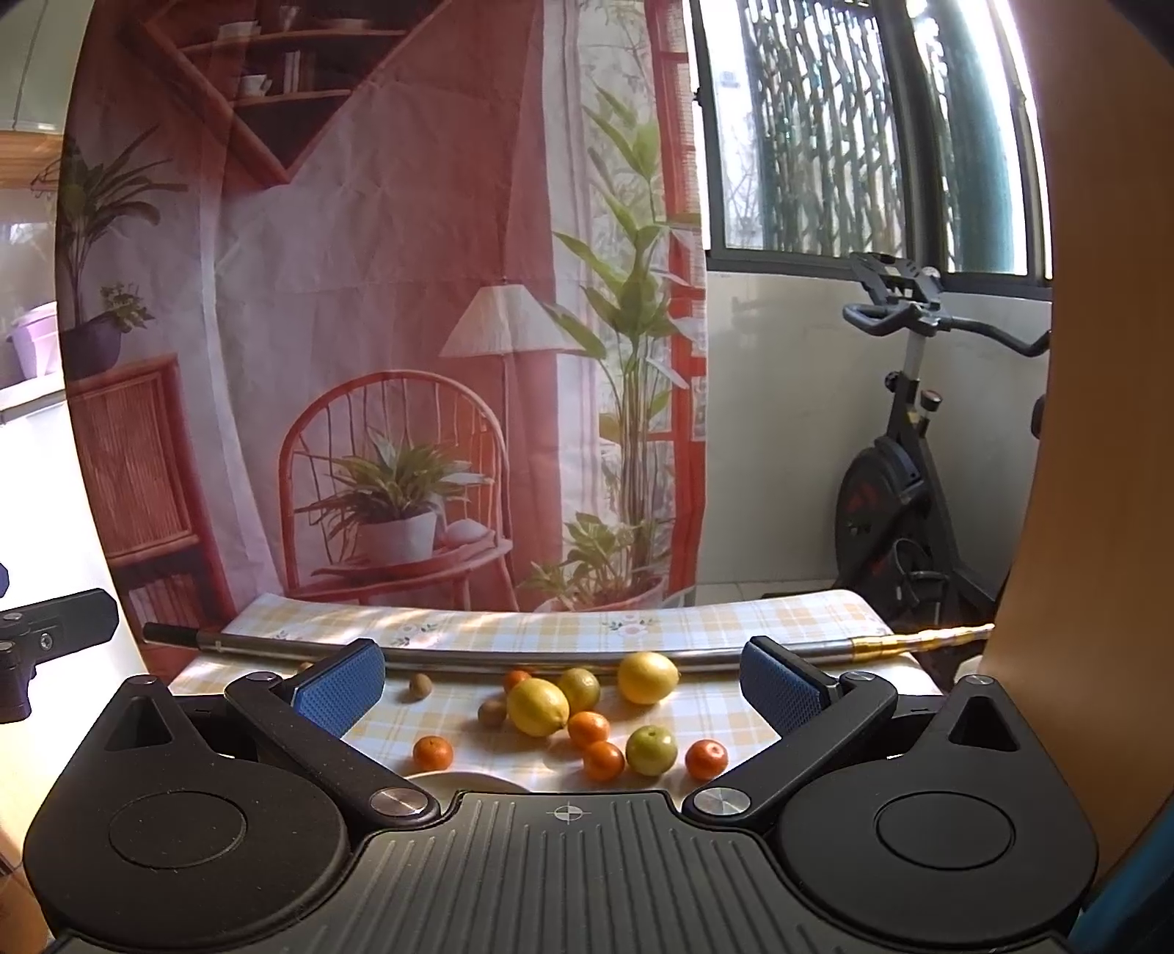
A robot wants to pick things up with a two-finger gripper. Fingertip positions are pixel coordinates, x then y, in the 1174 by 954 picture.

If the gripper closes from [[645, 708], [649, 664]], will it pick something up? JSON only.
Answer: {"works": true}

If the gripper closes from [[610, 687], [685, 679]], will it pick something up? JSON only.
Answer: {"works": true}

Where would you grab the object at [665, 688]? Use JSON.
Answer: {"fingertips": [[608, 684], [688, 684]]}

